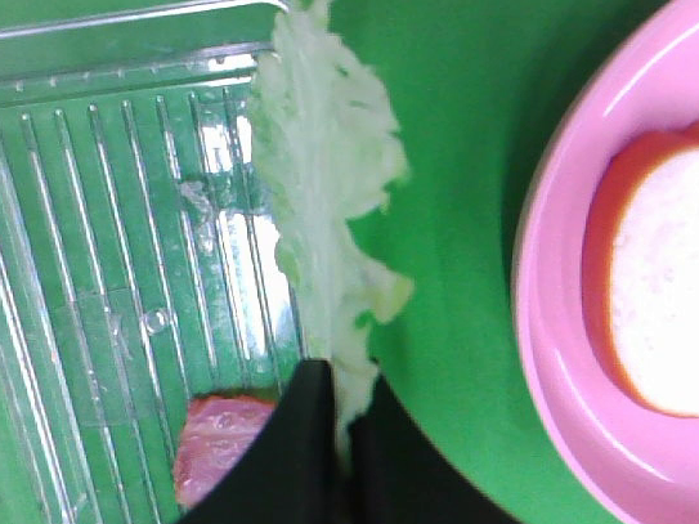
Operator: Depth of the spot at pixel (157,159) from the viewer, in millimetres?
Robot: I'd estimate 211 mm.
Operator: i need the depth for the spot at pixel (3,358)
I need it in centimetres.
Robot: Somewhere near 23.0 cm.
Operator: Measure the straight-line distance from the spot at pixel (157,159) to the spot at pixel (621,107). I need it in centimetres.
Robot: About 15.0 cm apart.
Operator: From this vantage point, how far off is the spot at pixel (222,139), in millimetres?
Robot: About 209 mm.
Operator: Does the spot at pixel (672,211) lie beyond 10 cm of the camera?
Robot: Yep
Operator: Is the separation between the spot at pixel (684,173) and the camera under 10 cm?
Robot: Nope
